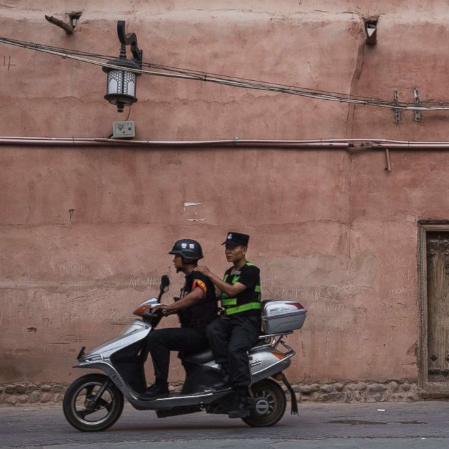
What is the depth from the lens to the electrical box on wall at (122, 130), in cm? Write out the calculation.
Edges: (109, 137), (135, 137)
Physical span across the line of sight ≈ 33.0 cm
Span in pixels = 135 − 109 = 26 px
Focal length ≈ 790 px
Depth = focal length × physical span / span in pixels = 790 × 33.0 / 26 = 1002.7 cm
